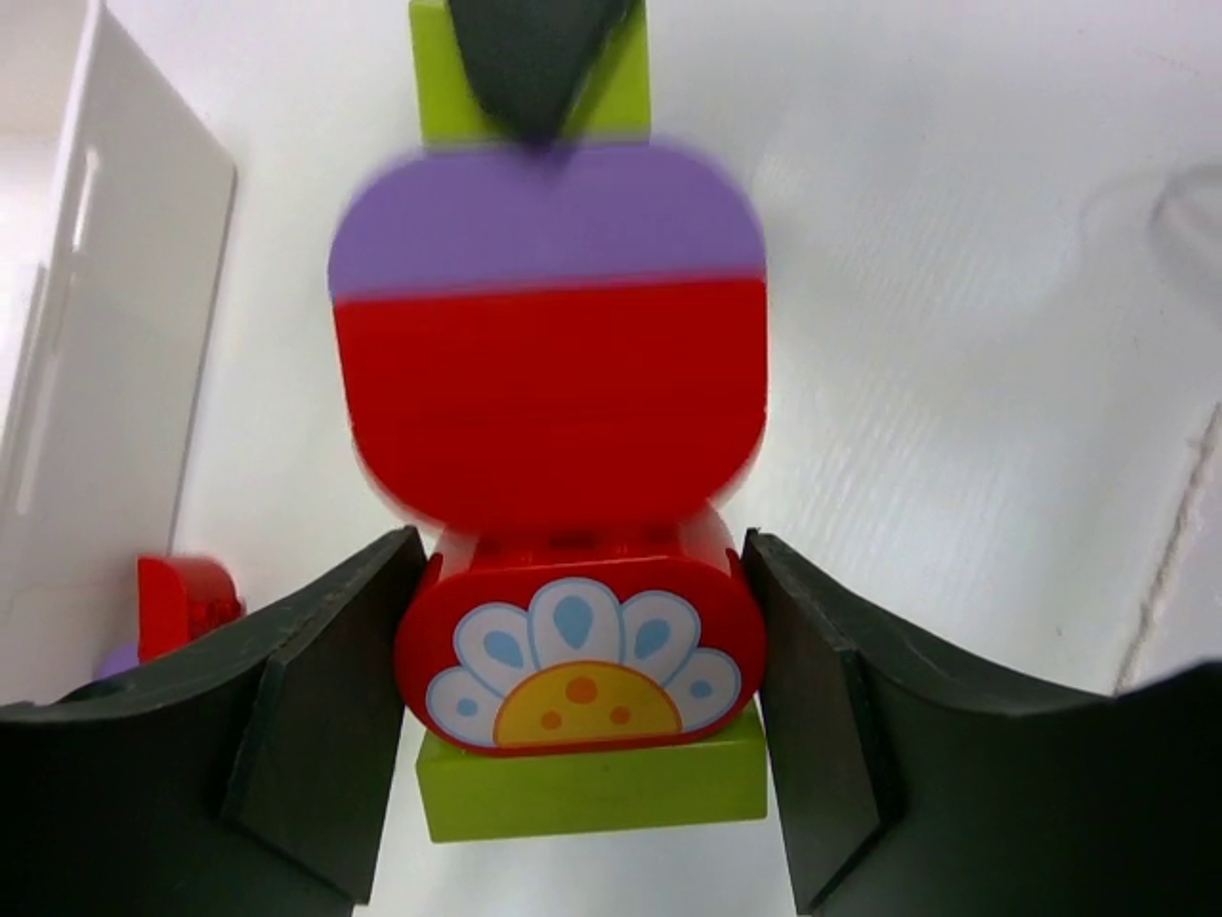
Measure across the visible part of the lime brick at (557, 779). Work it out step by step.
Physical size ≈ 5.9 cm
Endpoints: (422, 792), (766, 760)
Size in pixels = sqrt((766 - 422)^2 + (792 - 760)^2) = 345 px
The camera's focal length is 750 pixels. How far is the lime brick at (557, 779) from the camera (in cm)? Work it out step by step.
Depth = focal length * physical size / size in pixels = 750 * 5.9 / 345 = 12.8 cm
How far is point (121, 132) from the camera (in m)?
0.263
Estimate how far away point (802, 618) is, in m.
0.105
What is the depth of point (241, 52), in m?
0.334
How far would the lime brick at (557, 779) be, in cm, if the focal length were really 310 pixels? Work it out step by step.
Depth = focal length * physical size / size in pixels = 310 * 5.9 / 345 = 5.3 cm
